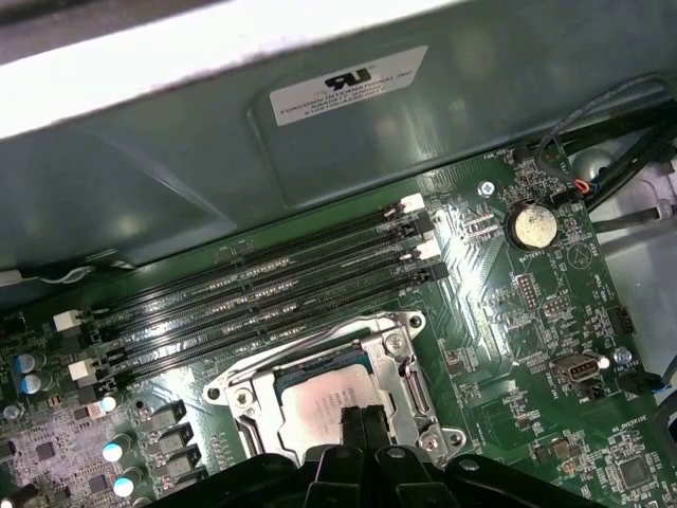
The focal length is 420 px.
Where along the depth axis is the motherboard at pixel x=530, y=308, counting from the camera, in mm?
Looks like 195mm.
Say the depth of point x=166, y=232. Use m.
Roughly 0.152m from the viewpoint.
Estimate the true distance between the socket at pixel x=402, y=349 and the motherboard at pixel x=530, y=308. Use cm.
Around 6.5cm, point to point.
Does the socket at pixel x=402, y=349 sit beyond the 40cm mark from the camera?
no
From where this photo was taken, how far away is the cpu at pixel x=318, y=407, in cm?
Looks like 17.9cm.
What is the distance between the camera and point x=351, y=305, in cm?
18.8cm, roughly.
